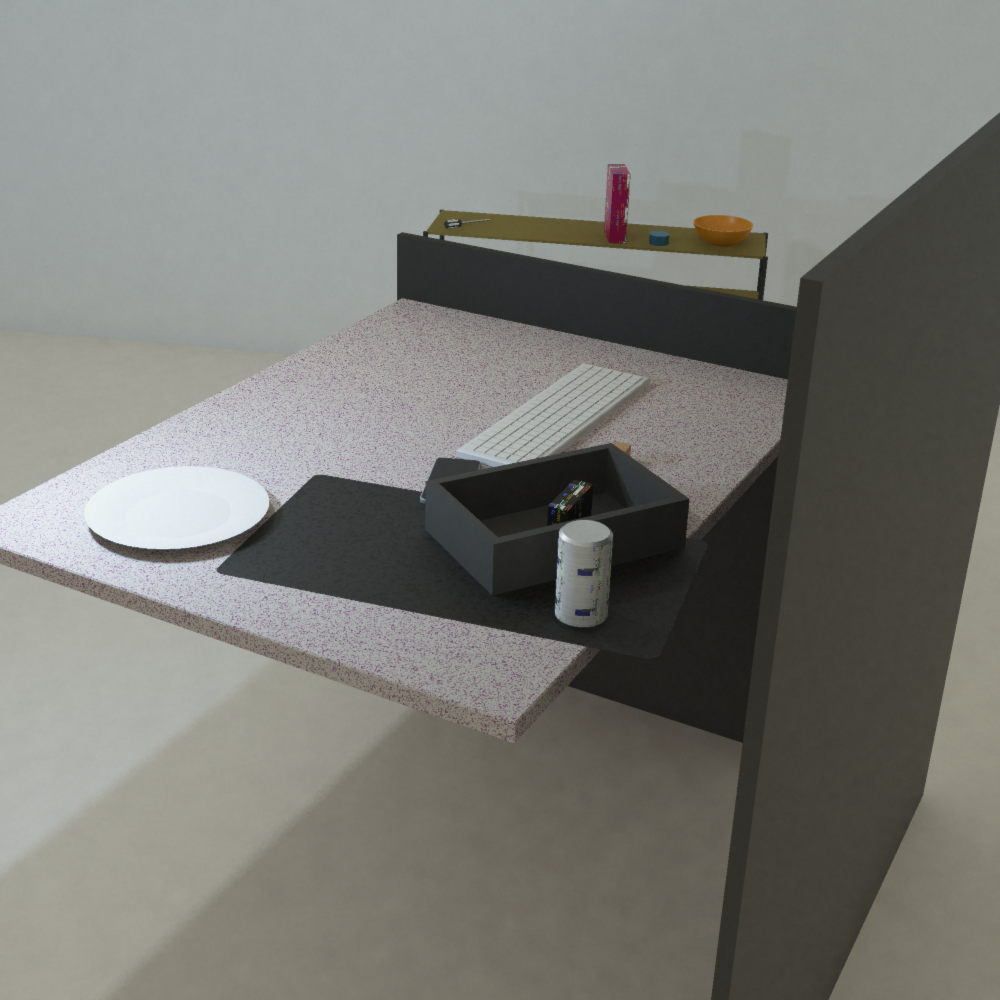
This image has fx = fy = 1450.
> Who is nearer to the camera, the point at (301, 219) or the can near (583, 574)?
The can near (583, 574).
> Need to know the nearer one: the keyboard near (554, 416) or the point at (412, 21).
The keyboard near (554, 416).
> distance camera the point at (267, 436)
(in meters)
Around 2.29 metres.
> What's the distance to the plate near (176, 507) from the camera position? (in meters)
Around 2.06 metres.
> Please tell me the depth of the point at (563, 473) as seen from the camera. (in meters)
Around 2.09 metres.
> The point at (441, 377) is how far from the camera? (in meters)
Around 2.53 metres.
> Please tell me the depth of the point at (146, 505) as seen from the camera. (in meters)
Around 2.06 metres.
> Guess how far the point at (578, 409) is from the lens. (in meters)
Around 2.38 metres.
